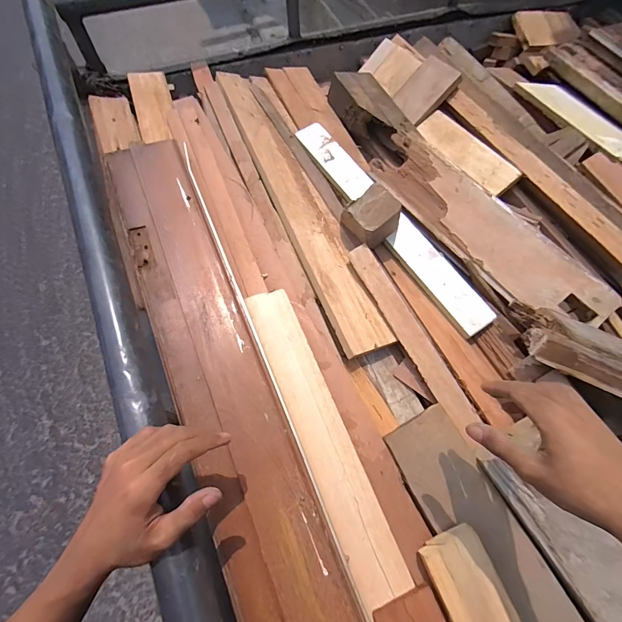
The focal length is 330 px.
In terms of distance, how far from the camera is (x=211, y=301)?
1.586 feet

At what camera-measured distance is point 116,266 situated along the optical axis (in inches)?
15.47

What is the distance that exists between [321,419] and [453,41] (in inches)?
43.32

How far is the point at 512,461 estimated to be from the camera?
0.947 feet

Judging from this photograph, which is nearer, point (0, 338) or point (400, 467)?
point (400, 467)

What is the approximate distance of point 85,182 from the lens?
17.29 inches

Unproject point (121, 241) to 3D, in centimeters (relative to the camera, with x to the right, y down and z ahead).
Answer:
(-30.6, -11.1, 53.5)

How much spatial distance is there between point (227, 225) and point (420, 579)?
59.1cm

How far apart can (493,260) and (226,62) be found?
78.7 cm

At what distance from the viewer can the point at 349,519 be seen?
0.434 metres

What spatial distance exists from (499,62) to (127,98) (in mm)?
1092

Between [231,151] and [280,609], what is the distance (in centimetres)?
74.0

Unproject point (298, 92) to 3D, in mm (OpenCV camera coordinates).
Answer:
(-32, -546, 829)

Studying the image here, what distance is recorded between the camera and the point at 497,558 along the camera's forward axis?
1.433ft

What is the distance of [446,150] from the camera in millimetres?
733

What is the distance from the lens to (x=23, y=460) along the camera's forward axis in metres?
1.308

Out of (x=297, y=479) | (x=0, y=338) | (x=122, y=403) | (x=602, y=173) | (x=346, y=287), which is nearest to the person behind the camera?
(x=122, y=403)

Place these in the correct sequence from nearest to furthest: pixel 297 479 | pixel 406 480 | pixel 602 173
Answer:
pixel 297 479, pixel 406 480, pixel 602 173

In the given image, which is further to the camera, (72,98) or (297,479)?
(72,98)

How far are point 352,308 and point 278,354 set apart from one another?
0.492 feet

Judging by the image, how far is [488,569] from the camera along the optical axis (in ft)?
1.309

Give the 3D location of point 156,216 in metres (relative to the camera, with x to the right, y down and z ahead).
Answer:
(-0.248, -0.152, 0.534)

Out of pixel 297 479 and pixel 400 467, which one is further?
pixel 400 467
